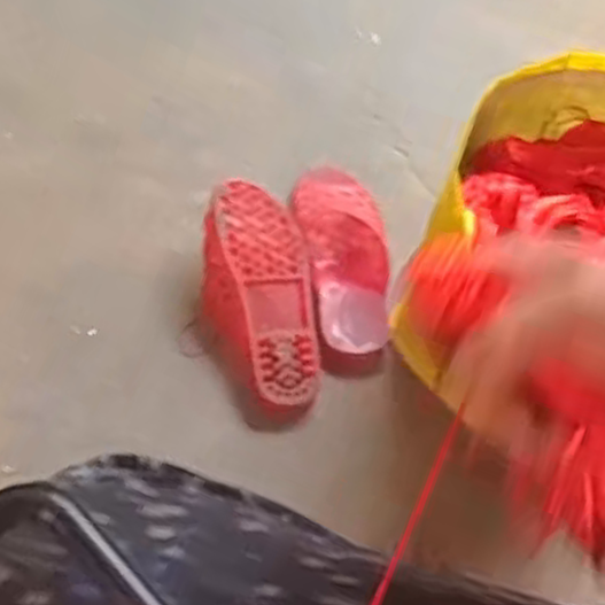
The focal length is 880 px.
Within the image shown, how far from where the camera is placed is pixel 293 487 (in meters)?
0.83

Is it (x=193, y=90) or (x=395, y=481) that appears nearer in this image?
(x=395, y=481)

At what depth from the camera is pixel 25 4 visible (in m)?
1.05

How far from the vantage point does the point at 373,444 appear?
2.757 feet

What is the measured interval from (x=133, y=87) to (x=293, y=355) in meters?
0.40

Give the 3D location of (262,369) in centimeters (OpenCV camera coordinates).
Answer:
(-3.8, 6.2, 82.2)

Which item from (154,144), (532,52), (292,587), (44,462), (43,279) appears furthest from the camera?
(532,52)

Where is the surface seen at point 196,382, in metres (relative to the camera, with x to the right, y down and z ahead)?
(-0.102, 0.078, 0.848)

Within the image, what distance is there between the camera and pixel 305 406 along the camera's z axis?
32.88 inches

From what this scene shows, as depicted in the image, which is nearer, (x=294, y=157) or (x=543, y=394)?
(x=543, y=394)

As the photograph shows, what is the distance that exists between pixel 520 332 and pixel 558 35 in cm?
99.6

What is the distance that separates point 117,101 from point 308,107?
223mm

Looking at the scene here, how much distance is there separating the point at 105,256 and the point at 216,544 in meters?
0.58

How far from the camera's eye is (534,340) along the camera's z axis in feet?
1.12

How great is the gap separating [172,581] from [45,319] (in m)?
0.55

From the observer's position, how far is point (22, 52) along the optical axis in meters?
1.02

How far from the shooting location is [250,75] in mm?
1048

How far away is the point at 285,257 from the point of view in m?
0.88

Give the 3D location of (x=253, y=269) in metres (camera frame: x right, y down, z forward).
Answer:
(-0.048, -0.032, 0.851)

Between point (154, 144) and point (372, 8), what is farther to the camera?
point (372, 8)

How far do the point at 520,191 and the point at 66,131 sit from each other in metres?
0.53

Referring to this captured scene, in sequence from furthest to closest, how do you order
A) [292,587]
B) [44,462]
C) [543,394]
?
[44,462] > [292,587] > [543,394]

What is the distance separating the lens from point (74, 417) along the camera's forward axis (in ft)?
2.69
